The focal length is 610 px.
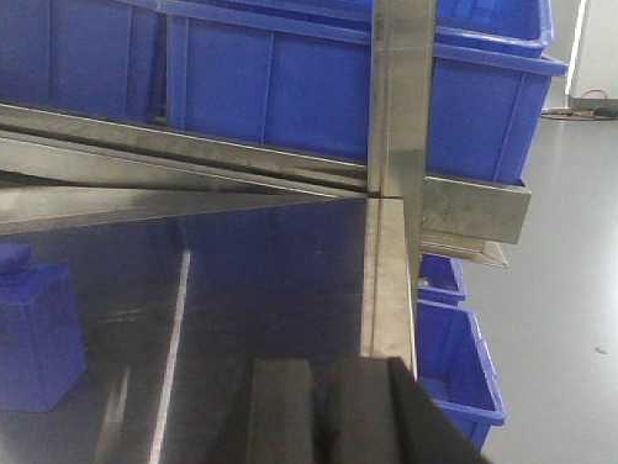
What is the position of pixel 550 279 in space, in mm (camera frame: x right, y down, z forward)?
(851, 168, 2143)

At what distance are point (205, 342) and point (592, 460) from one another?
4.048ft

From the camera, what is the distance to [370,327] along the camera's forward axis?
1.370 ft

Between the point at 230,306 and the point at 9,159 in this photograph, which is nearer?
the point at 230,306

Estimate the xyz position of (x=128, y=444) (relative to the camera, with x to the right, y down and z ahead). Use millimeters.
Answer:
(-90, 107, 310)

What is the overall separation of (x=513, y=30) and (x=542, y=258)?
1.637 m

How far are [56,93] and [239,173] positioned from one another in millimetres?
278

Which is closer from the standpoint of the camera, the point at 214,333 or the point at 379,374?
the point at 379,374

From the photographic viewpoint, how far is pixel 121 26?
0.755m

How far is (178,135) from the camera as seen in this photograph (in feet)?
2.409

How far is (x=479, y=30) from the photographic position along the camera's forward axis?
95.6cm

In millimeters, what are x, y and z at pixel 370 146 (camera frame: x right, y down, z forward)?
(68, -95, 673)

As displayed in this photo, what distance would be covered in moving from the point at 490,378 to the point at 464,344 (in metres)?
0.156

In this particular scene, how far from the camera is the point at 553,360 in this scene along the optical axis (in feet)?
5.520

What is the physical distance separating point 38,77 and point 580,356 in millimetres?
1531

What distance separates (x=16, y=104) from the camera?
0.757 meters

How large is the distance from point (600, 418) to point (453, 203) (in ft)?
3.342

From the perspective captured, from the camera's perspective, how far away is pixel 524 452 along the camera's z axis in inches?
53.60

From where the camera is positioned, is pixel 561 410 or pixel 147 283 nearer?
pixel 147 283

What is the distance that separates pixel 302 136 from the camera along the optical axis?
29.43 inches

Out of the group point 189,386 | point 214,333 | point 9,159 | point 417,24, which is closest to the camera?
point 189,386

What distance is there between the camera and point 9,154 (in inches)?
27.55

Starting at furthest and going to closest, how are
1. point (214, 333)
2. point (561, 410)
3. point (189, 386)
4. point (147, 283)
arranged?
point (561, 410) > point (147, 283) > point (214, 333) > point (189, 386)
